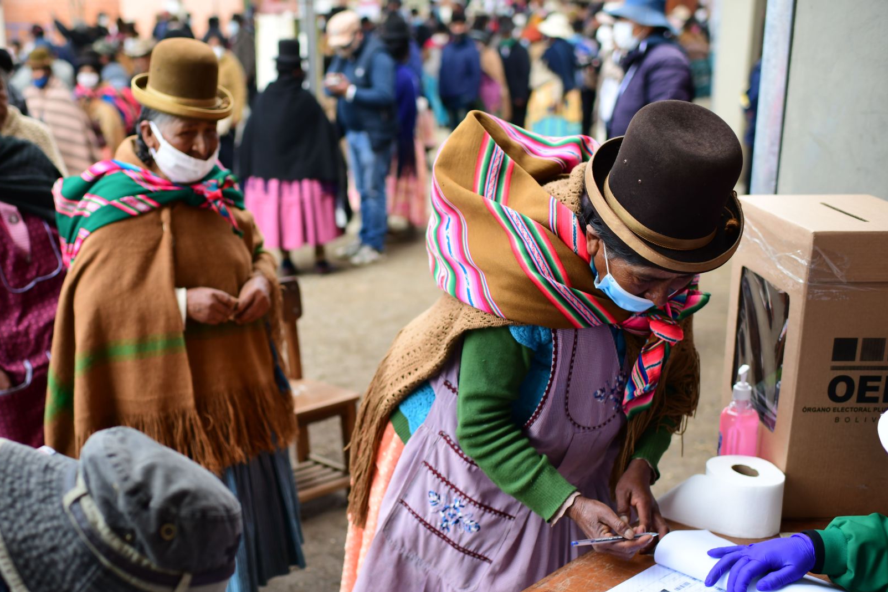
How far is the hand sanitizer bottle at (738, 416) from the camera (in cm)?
212.1
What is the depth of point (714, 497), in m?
1.91
